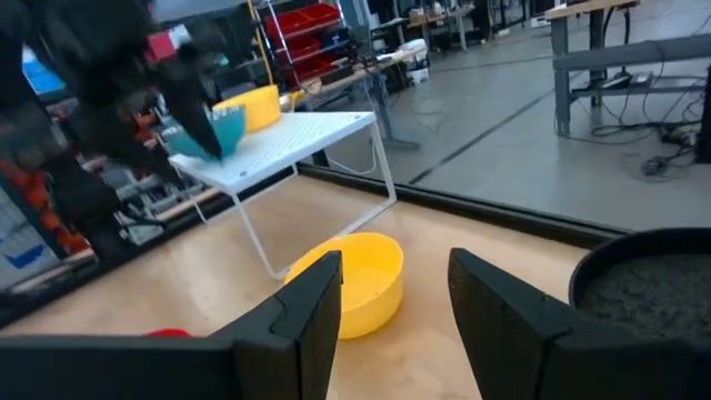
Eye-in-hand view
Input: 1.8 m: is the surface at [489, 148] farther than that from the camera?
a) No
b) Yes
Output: b
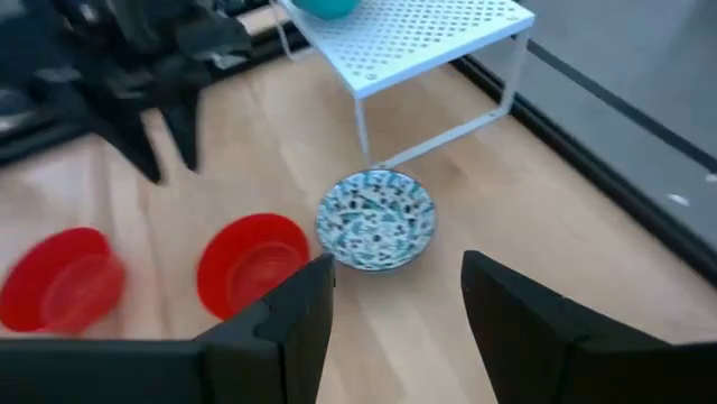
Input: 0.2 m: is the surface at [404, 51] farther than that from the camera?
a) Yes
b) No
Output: a
